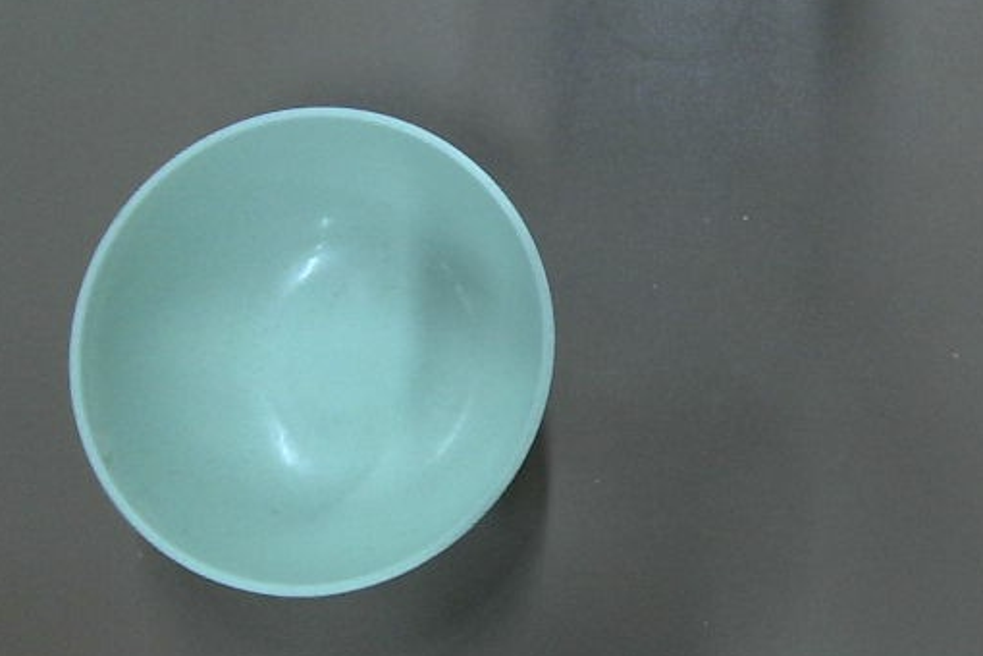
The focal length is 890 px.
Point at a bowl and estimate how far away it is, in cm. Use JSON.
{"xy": [313, 330], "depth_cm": 29.5}
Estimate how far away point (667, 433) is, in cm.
29.1
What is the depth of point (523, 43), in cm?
30.9
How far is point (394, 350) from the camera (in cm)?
29.4
